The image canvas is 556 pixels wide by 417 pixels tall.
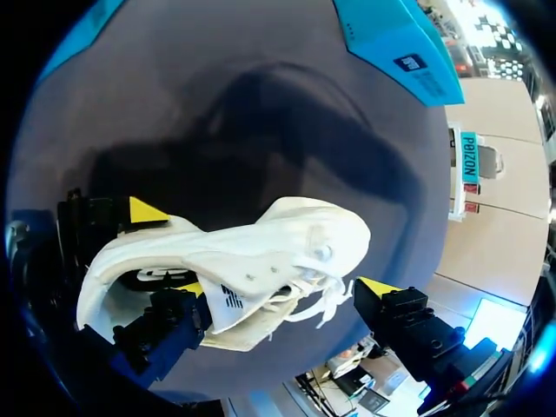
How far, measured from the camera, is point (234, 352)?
0.684 ft

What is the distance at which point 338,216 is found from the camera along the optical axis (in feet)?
0.550

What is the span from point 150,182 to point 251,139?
0.364 feet

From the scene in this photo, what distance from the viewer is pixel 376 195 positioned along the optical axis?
282mm

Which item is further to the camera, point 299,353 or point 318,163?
point 299,353

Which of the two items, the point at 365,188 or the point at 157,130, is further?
the point at 365,188

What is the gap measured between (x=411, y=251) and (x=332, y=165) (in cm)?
35.8

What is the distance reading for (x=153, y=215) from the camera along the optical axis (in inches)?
4.52

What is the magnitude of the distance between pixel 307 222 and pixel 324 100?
170mm

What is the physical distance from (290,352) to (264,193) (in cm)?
28.2

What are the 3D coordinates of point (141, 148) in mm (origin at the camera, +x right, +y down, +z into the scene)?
(-143, -63, 123)

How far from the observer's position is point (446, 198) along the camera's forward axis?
528 millimetres

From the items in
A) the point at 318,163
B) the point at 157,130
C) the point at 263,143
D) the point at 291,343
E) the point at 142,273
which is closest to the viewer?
the point at 142,273

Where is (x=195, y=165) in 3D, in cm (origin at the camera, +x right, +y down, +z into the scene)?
(-9.0, -4.6, 15.4)

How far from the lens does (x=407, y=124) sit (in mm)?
311

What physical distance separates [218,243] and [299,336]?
255 mm

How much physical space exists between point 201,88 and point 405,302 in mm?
235

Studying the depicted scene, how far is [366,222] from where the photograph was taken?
0.279 m

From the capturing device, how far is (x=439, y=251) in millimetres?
588

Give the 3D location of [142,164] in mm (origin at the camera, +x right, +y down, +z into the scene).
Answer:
(-141, -47, 127)

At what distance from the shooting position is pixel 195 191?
0.521 feet

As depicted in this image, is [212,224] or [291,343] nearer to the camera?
[212,224]

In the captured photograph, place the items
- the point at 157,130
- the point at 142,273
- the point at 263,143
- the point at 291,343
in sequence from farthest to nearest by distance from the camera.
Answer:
1. the point at 291,343
2. the point at 263,143
3. the point at 157,130
4. the point at 142,273
